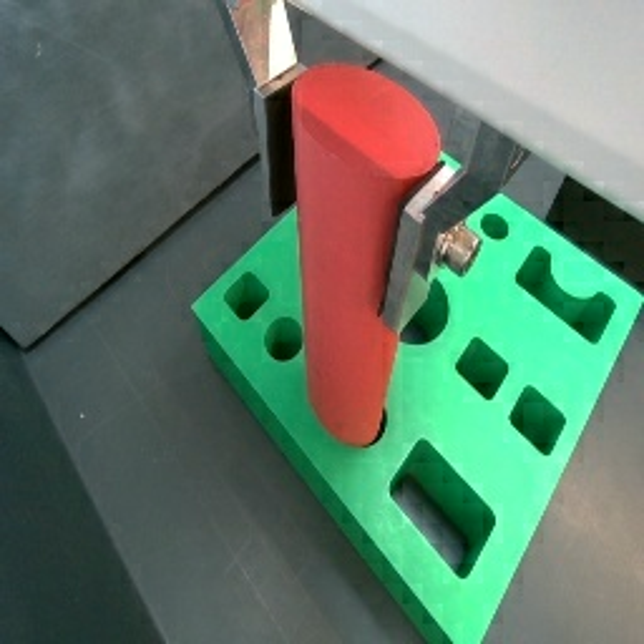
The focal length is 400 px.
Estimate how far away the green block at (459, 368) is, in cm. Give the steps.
Physical size ≈ 24.0 cm
Endpoints: (310, 484), (594, 264)
Size in pixels = √((594 − 310)² + (484 − 264)²) = 359 px
Distance from the camera = focal length × physical size / size in pixels = 400 × 24.0 / 359 = 26.7 cm
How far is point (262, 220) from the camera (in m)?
0.384
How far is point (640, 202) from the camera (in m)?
0.061
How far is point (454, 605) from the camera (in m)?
0.198
